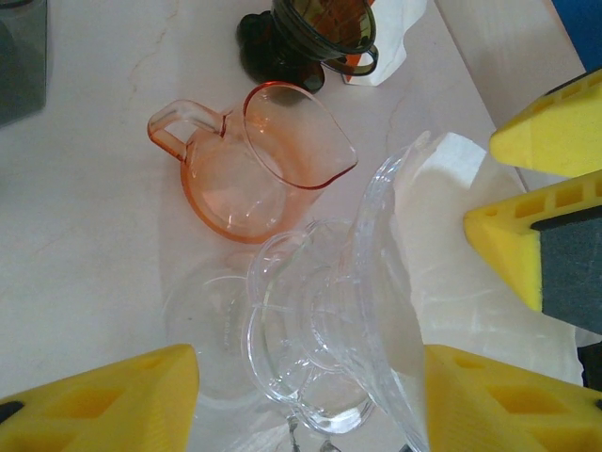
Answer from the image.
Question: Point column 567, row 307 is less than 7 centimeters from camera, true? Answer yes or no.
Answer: no

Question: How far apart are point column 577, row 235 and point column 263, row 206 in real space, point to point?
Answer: about 22.7 centimeters

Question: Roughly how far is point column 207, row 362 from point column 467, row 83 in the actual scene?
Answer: about 57.7 centimeters

